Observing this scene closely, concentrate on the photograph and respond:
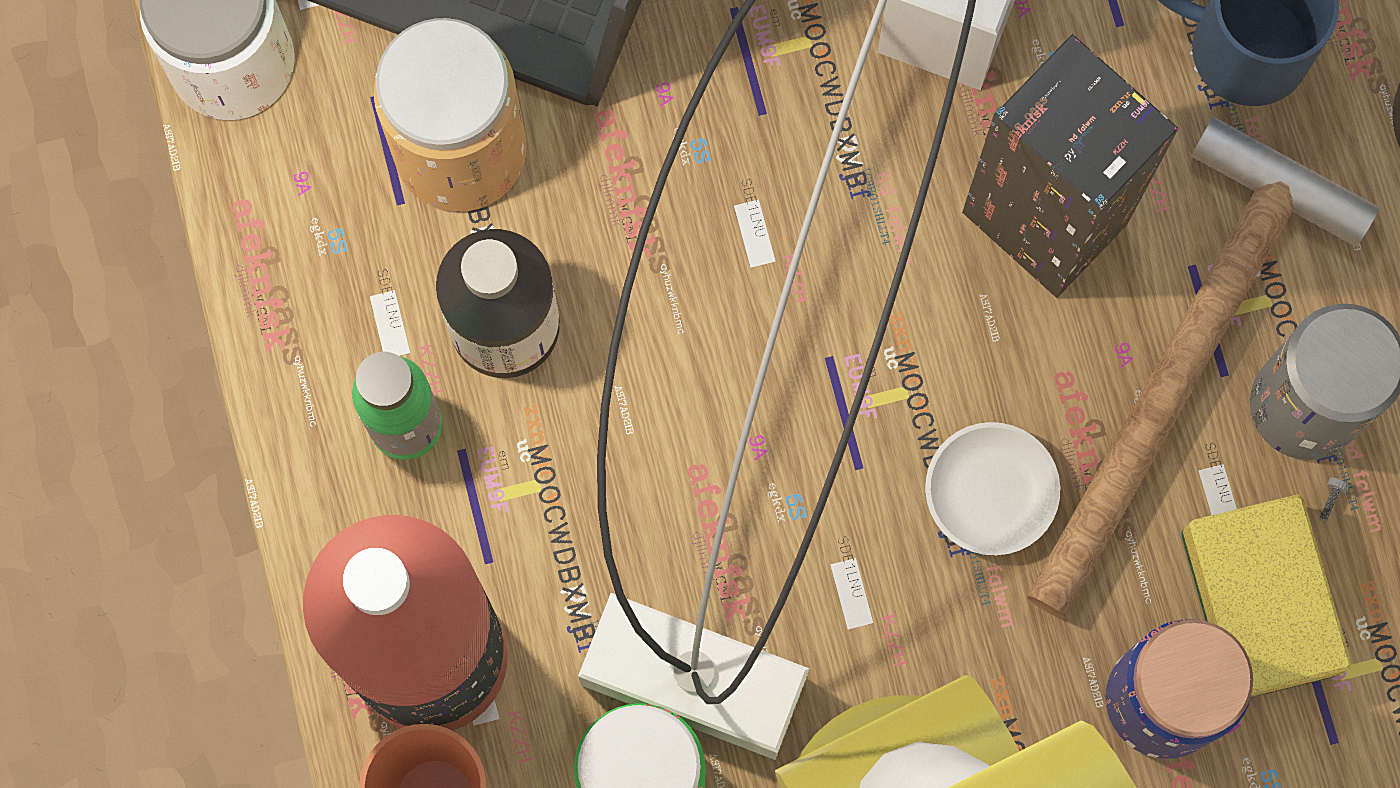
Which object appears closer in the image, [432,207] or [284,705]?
[432,207]

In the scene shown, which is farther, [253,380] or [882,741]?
[253,380]

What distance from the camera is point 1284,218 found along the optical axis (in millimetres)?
1786

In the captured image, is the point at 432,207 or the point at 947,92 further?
the point at 432,207

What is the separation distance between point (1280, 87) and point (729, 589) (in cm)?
43.5

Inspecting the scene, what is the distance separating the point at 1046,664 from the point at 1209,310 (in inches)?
8.86

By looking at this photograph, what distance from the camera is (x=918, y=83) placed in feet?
5.98

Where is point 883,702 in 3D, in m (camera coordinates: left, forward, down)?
(-0.103, 1.714, 0.173)

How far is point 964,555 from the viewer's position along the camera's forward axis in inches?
69.52

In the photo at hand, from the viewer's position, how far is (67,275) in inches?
97.72

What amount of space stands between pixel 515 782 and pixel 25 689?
798 mm

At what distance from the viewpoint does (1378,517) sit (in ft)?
5.81

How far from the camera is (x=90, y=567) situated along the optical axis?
7.985ft

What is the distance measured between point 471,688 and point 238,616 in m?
0.83

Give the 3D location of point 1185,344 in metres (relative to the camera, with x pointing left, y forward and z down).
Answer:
(-0.280, 1.766, -0.029)

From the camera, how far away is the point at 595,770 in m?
1.61

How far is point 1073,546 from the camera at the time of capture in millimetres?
1742
